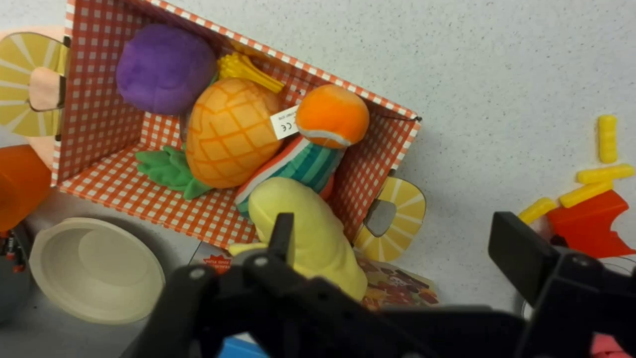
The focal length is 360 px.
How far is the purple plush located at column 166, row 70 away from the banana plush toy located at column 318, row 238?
18.3 centimetres
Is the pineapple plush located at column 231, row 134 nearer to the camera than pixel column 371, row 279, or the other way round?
the pineapple plush located at column 231, row 134
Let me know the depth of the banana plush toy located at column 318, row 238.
26.8 centimetres
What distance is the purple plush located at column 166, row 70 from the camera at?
29.6 centimetres
